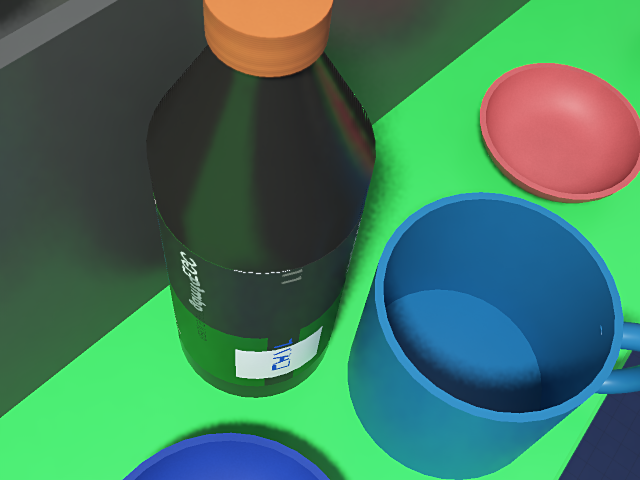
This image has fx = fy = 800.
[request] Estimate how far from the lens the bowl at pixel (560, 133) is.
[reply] 0.413 m
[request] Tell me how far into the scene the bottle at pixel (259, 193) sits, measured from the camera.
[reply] 0.209 m
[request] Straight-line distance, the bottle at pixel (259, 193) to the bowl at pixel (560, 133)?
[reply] 0.250 m
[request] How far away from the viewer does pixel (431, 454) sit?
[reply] 0.301 m
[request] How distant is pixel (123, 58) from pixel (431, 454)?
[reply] 0.180 m
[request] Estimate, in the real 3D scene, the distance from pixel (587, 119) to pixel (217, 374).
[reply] 0.234 m
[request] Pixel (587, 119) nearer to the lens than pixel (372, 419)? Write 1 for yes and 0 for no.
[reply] 0
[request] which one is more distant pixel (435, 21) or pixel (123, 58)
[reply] pixel (435, 21)
